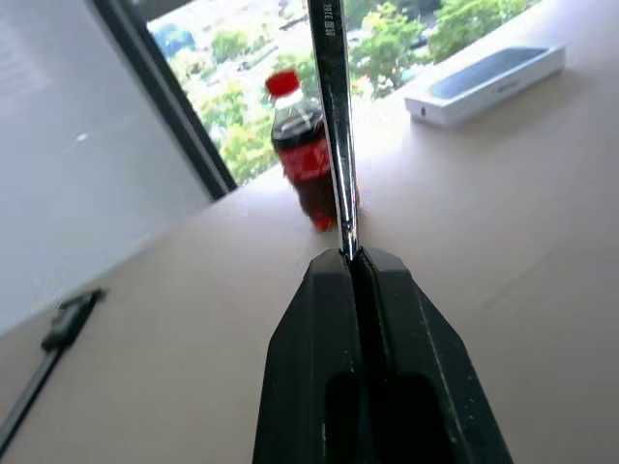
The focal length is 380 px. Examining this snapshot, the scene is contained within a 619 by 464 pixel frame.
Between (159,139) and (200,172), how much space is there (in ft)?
0.31

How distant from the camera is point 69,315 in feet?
1.36

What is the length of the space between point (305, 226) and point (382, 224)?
86mm

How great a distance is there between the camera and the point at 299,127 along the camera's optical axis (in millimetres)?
326

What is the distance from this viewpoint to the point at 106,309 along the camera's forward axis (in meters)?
0.41

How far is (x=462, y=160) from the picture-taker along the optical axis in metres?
0.39

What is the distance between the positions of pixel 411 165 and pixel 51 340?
1.409 ft

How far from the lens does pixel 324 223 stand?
38.1cm

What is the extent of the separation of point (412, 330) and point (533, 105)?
456 mm

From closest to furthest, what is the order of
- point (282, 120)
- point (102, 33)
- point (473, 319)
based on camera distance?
point (473, 319) → point (282, 120) → point (102, 33)

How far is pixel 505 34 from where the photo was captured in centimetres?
63.9

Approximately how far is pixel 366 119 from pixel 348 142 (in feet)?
1.61

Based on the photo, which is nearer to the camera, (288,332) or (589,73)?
(288,332)

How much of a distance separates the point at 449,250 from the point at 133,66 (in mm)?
611

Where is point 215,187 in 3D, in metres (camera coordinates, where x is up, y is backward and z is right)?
(0.079, -0.737, -0.206)

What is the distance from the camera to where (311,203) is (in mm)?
370

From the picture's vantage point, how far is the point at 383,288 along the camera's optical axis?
0.234ft

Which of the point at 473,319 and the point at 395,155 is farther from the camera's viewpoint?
the point at 395,155

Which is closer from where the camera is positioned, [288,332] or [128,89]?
[288,332]

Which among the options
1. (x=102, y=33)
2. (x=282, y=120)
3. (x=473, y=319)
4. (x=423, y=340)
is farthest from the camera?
(x=102, y=33)

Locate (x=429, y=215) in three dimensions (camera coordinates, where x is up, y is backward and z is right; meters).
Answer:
(0.011, -0.341, 0.098)

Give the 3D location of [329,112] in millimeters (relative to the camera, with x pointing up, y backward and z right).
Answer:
(27, -90, 2)

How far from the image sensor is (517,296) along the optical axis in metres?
0.25
